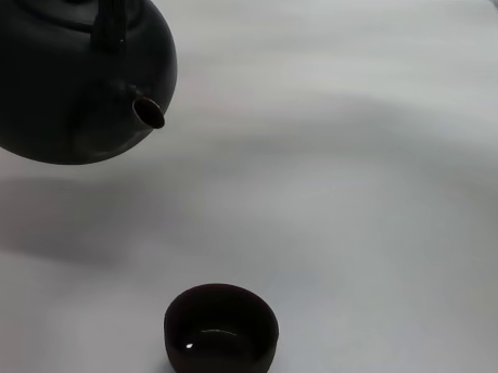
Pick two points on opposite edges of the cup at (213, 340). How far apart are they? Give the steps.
Real size ≈ 5.0 cm
Edge pixels: (164, 340), (277, 340)
Size in pixels = 277 - 164 = 113 px
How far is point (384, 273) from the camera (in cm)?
37.0
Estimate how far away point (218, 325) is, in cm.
32.7
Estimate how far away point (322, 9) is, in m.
0.750
